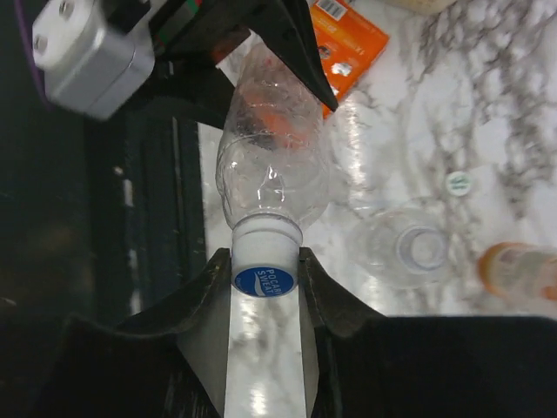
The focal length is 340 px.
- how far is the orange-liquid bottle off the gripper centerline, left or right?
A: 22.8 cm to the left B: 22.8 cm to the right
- B
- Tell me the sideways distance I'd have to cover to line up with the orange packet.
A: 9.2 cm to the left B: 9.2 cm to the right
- B
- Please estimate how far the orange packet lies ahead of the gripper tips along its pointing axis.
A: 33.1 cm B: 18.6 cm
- A
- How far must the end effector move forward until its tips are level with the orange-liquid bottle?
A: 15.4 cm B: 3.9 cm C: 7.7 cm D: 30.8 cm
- C
